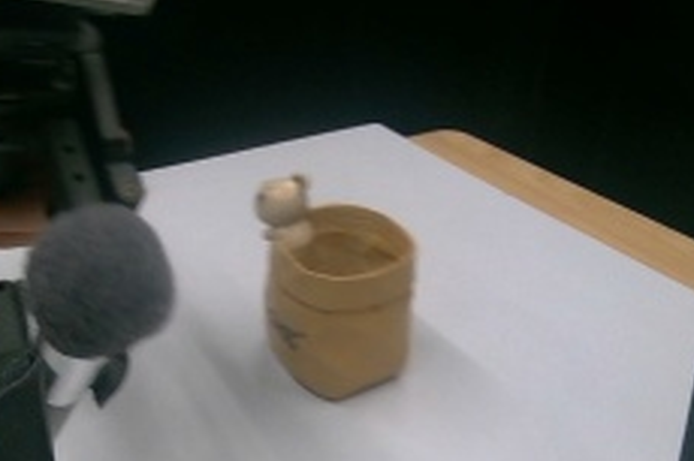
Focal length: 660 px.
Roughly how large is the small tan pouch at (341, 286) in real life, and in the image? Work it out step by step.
Actual size ~ 10.4 cm
Edges: (332, 204), (353, 392)
Size in the image = sqrt((353 - 332)**2 + (392 - 204)**2) = 189 px
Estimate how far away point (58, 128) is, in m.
0.217
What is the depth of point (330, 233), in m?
0.365
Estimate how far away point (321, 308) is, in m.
0.315
